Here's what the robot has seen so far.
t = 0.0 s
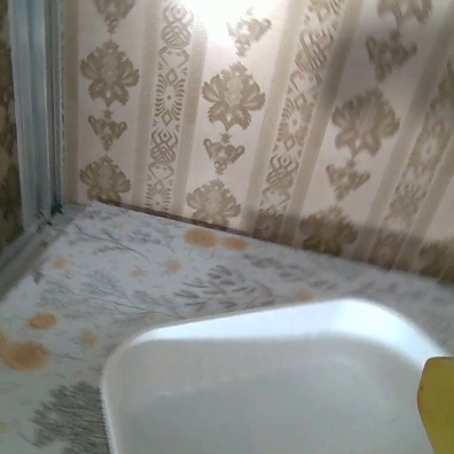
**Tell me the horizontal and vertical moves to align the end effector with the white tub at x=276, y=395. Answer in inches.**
Move 2.6 inches to the right and 7.9 inches down to align with the white tub at x=276, y=395.

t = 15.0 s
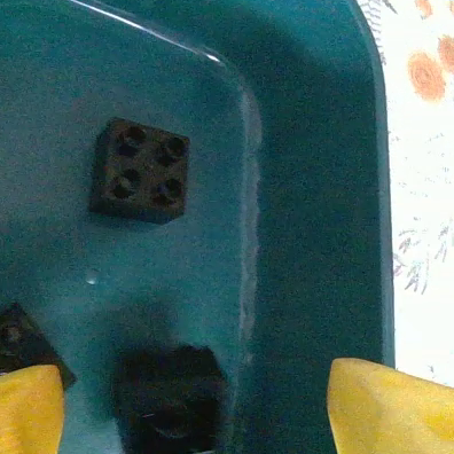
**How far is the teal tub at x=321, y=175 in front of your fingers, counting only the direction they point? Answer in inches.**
3.7 inches in the pointing direction.

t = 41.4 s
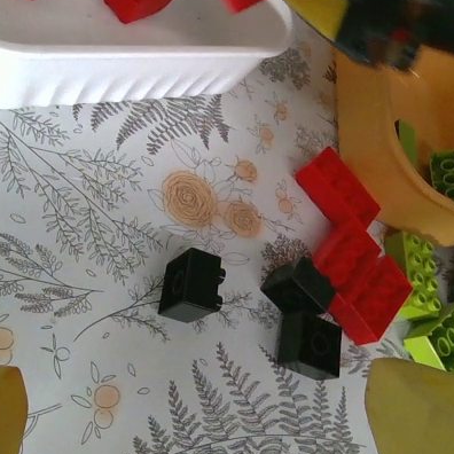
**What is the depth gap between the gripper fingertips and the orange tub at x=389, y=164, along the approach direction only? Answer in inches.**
9.2 inches ahead.

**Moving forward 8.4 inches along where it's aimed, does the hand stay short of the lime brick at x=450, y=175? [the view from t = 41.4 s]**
yep

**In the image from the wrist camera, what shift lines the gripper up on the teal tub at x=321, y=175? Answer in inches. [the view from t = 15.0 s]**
It needs 2.0 inches to the right and 0.5 inches up.

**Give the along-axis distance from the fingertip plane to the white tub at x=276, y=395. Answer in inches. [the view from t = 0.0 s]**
It's 7.2 inches.

